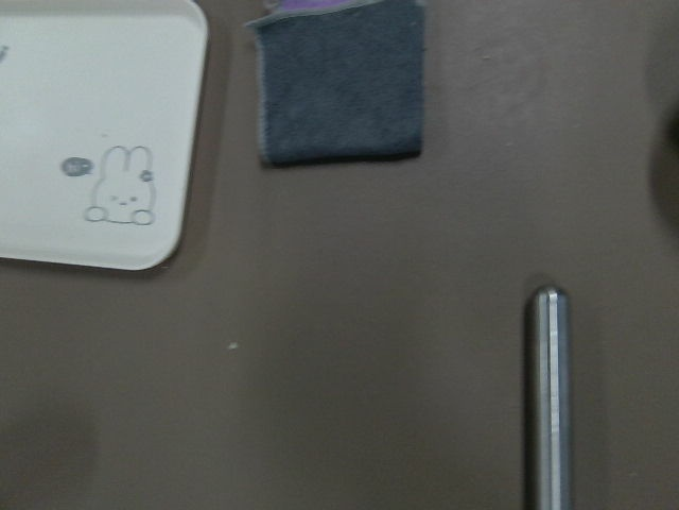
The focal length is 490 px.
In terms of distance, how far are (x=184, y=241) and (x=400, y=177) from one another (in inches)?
6.24

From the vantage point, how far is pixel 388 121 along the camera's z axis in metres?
0.335

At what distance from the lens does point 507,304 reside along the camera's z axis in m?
0.332

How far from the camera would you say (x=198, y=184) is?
0.348m

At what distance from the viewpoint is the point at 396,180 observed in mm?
342

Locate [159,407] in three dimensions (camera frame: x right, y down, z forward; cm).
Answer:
(-12.5, 10.6, 33.9)

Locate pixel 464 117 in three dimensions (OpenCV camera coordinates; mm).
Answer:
(86, -95, 342)

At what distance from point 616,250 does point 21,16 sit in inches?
18.02

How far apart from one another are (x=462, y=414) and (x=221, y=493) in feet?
0.562

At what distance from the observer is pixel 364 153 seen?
1.109 ft

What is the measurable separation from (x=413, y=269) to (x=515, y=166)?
0.100 m

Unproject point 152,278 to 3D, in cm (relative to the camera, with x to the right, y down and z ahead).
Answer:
(-13.3, 1.8, 34.6)

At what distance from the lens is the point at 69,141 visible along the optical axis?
352 mm

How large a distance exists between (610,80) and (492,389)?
0.739 feet

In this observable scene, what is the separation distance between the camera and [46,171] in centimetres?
35.2

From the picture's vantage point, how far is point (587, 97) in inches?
13.21

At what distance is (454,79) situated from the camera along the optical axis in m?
0.344
